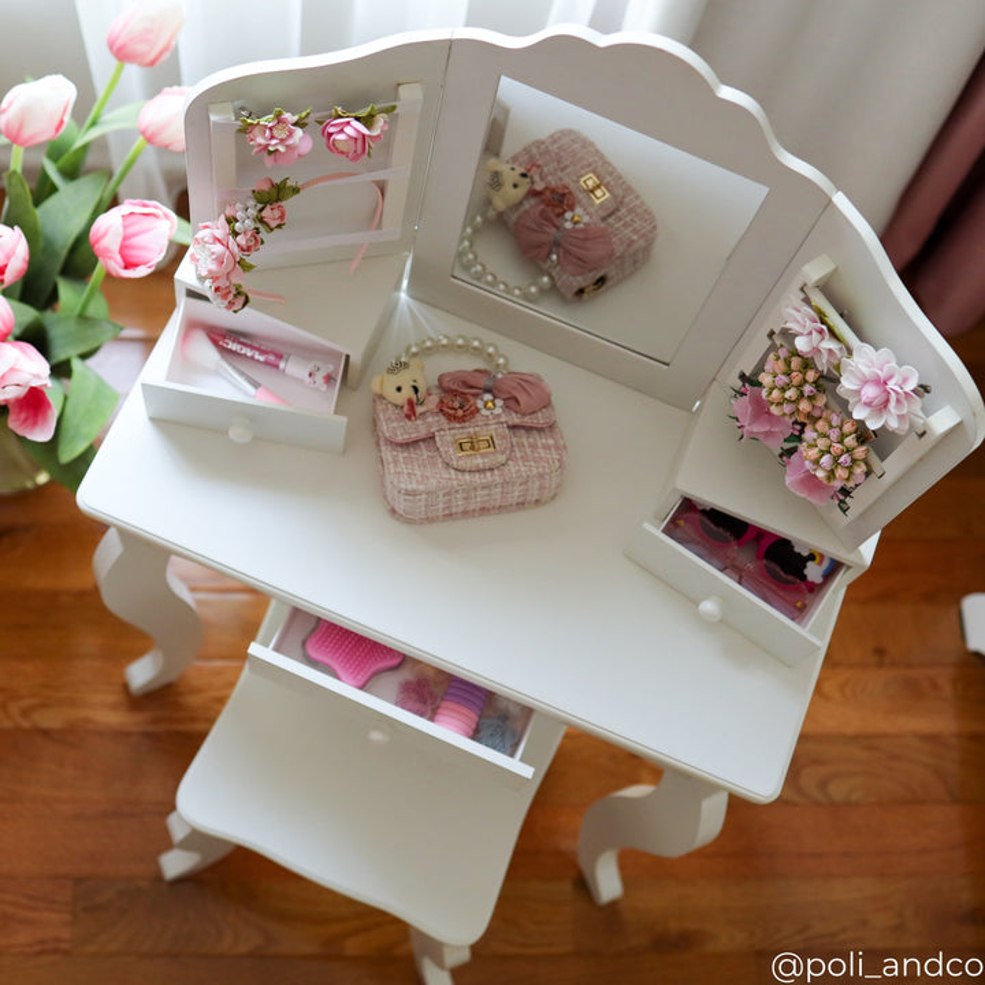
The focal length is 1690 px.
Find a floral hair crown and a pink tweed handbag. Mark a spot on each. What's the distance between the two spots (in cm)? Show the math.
Floral hair crown: pixel (809, 408), depth: about 130.5 cm
Pink tweed handbag: pixel (468, 446), depth: about 139.9 cm
Gap across the image: about 26.6 cm
Depth gap = 139.9 - 130.5 = 9.4 cm
Total distance = sqrt(gap across the image^2 + depth gap^2) = sqrt(26.6^2 + 9.4^2) = 28.2 cm
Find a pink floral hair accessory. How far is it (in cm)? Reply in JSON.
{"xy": [249, 235], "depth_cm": 132.2}
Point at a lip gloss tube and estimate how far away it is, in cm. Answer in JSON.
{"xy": [277, 359], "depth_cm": 142.5}
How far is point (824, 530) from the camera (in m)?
1.37
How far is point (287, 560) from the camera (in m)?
1.38
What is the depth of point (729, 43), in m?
1.72
